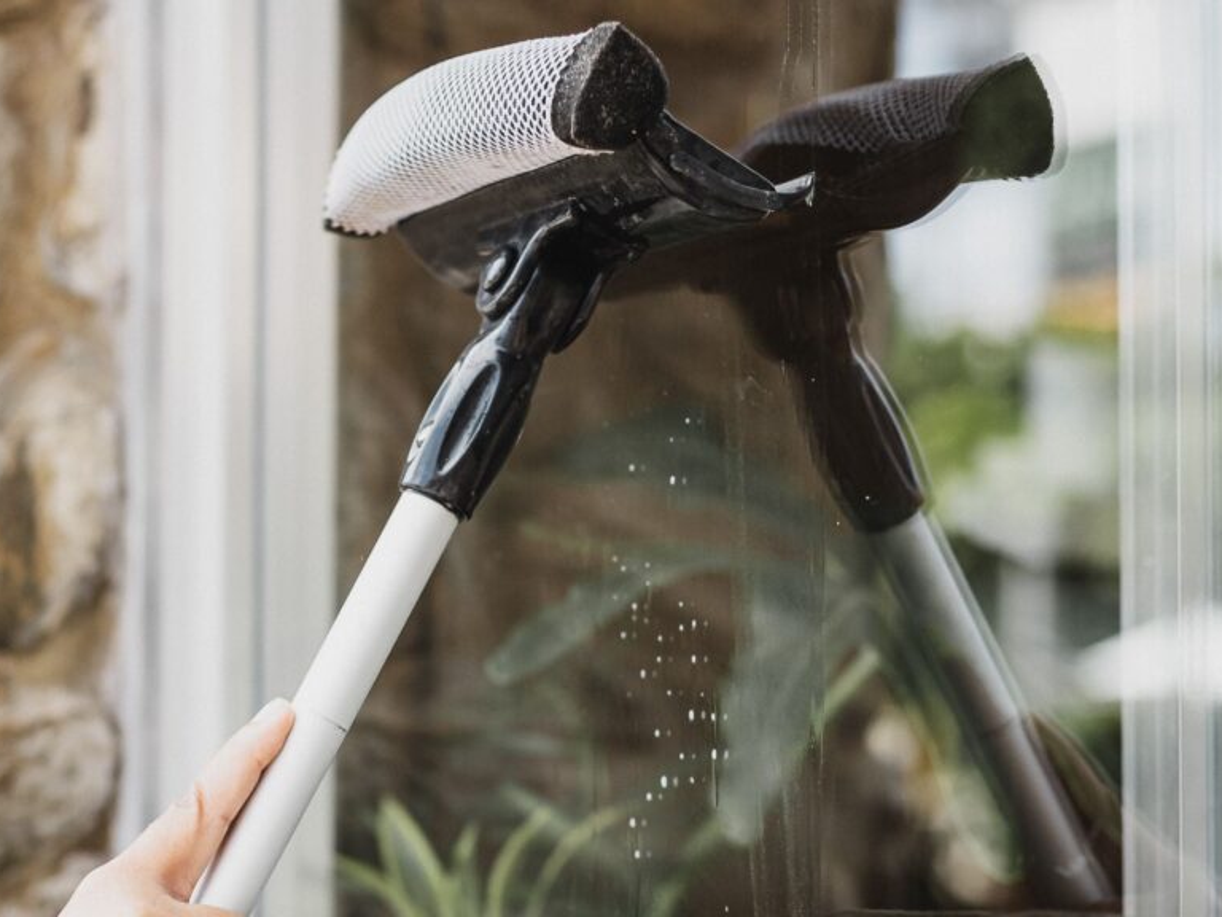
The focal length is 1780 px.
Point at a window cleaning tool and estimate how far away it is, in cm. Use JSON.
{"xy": [533, 277], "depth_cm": 65.7}
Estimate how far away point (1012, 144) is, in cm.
57.9
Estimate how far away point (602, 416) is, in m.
0.79
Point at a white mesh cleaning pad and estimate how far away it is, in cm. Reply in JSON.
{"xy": [449, 134], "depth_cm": 66.3}
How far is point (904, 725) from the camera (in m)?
0.60
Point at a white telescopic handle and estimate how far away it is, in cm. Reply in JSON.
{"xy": [330, 698], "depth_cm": 65.0}
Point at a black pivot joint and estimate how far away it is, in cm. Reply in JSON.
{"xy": [511, 352], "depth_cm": 65.5}
